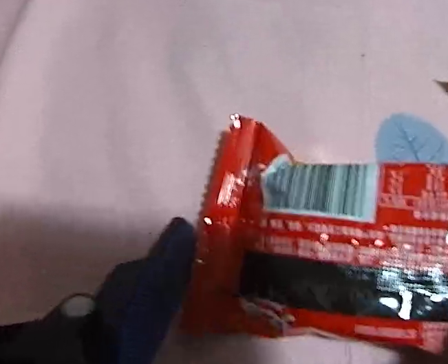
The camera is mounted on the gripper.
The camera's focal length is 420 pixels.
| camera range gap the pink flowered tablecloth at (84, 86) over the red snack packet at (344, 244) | 0.061 m. |
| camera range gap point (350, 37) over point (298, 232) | 0.041 m. |
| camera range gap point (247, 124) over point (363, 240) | 0.031 m. |
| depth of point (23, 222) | 0.144 m. |
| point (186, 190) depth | 0.137 m. |
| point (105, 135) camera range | 0.149 m. |
